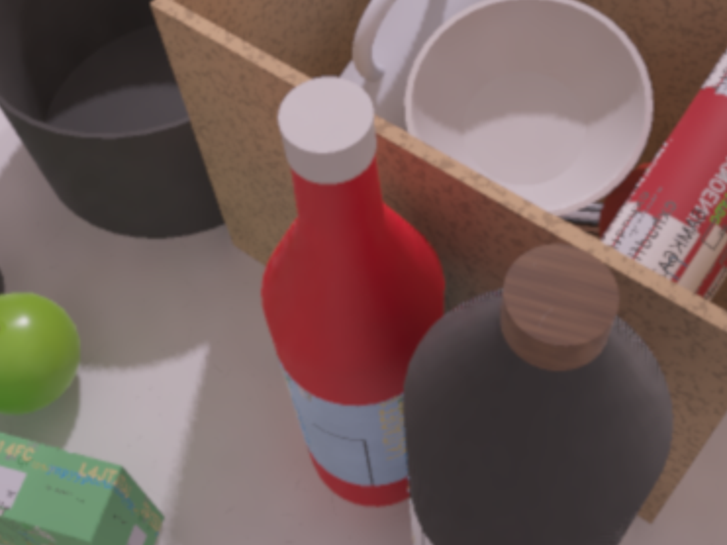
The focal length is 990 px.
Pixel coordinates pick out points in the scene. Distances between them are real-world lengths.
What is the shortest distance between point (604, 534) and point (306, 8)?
1.122 ft

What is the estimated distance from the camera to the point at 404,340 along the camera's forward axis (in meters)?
0.388

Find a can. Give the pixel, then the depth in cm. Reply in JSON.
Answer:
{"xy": [726, 163], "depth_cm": 41.7}

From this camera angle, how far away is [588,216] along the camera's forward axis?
0.541 m

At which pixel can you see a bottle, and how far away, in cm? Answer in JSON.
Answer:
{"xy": [528, 449], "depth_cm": 29.0}

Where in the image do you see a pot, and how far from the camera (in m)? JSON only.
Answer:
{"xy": [108, 46], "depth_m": 0.726}

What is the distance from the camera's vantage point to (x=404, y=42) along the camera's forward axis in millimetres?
507

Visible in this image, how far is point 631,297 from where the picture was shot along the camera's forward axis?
0.374 m

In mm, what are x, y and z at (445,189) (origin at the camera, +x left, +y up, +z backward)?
(-34, 34, -403)

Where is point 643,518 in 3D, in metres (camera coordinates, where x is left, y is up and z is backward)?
(-0.150, -0.131, -0.539)

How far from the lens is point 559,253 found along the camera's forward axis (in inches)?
10.51

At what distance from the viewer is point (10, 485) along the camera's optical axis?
47.7cm

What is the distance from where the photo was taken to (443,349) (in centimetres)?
31.6

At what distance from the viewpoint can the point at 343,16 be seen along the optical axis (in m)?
0.585
